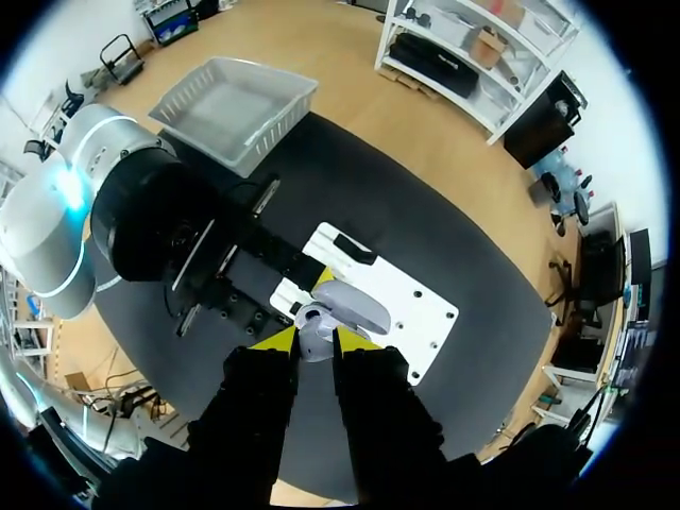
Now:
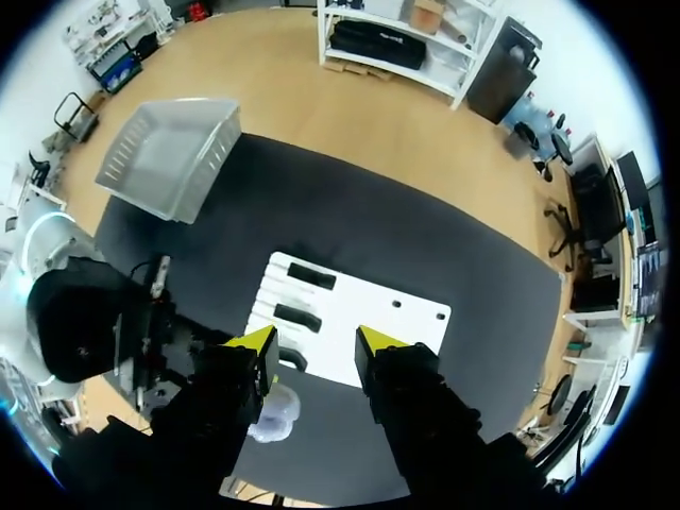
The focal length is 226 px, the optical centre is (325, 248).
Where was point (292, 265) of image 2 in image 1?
[339, 236]
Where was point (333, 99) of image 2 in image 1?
[380, 104]
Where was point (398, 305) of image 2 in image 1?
[419, 295]
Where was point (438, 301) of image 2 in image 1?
[450, 302]
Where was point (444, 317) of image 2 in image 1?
[453, 316]
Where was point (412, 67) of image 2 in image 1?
[461, 94]
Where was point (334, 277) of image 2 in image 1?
[374, 256]
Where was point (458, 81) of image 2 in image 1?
[500, 118]
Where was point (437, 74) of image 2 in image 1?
[482, 107]
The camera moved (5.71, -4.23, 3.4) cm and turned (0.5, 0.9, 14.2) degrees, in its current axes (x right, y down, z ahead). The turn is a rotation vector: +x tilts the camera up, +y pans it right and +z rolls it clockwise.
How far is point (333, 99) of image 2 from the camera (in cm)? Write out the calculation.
In image 1: (380, 104)
Lens distortion: too large to triangulate
Depth by eye ≈ 132.8 cm
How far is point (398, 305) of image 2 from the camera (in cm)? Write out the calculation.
In image 1: (419, 295)
Lens distortion: too large to triangulate
Depth by eye ≈ 30.9 cm
